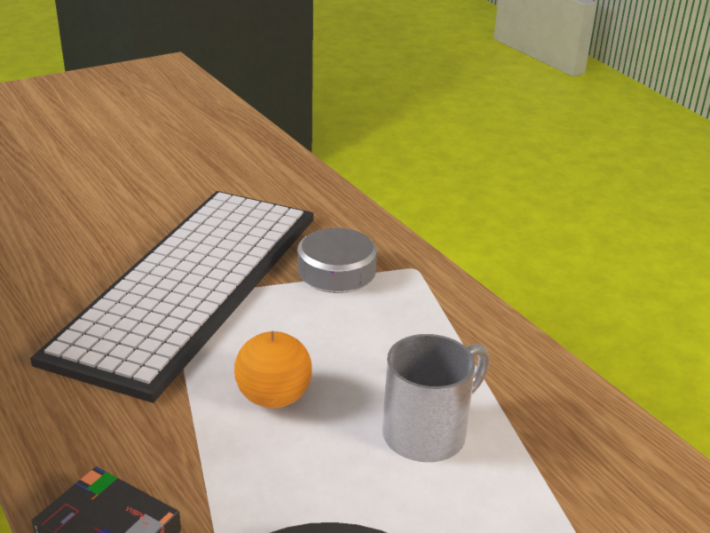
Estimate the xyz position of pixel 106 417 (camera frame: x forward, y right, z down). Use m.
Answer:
(0.821, -0.216, 0.132)

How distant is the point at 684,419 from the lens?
2069 millimetres

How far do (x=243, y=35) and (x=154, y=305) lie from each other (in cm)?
187.9

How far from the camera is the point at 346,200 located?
1.17m

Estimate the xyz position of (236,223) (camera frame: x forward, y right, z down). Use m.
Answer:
(1.077, -0.136, -0.049)

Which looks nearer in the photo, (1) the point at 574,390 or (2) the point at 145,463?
(2) the point at 145,463

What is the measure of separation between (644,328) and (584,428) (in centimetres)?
161.2

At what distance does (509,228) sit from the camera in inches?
108.27

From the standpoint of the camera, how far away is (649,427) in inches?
32.79

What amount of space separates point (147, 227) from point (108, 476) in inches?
16.62

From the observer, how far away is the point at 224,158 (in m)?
1.25

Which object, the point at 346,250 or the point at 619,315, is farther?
the point at 619,315

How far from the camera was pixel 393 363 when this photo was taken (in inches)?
31.32

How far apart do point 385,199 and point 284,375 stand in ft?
6.90

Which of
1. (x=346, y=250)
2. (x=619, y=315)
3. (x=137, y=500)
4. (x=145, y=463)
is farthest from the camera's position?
(x=619, y=315)

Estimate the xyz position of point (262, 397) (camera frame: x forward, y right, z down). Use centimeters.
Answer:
(80.7, -8.0, 11.2)

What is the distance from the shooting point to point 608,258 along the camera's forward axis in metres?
2.63

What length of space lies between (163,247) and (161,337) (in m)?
0.16

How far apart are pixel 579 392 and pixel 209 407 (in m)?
0.34

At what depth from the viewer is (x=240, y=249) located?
40.56 inches

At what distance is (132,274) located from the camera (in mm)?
982

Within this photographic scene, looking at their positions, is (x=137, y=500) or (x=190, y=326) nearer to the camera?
(x=137, y=500)

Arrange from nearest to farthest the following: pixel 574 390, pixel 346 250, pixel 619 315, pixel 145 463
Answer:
pixel 145 463
pixel 574 390
pixel 346 250
pixel 619 315
